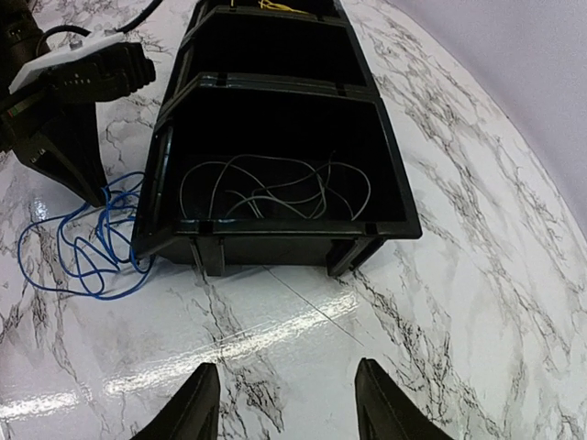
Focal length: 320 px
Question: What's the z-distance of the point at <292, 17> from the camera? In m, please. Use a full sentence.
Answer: In this image, the depth of the point at <292, 17> is roughly 0.271 meters.

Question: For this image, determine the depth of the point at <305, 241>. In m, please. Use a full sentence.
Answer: The point at <305, 241> has a depth from the camera of 0.190 meters.

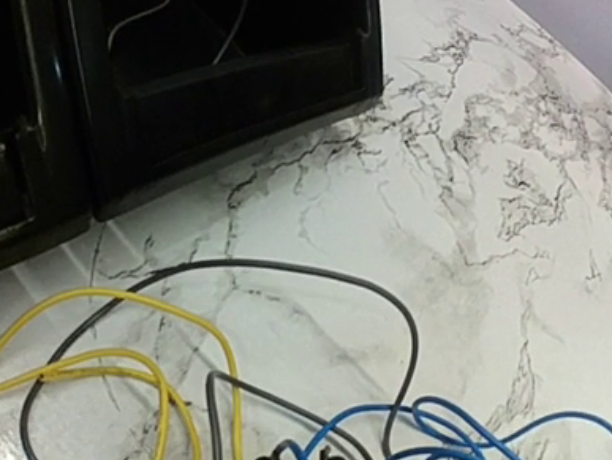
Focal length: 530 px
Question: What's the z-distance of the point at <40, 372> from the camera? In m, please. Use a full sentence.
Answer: In this image, the depth of the point at <40, 372> is roughly 0.116 meters.

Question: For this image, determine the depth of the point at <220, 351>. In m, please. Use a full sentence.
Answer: The point at <220, 351> has a depth from the camera of 0.143 meters.

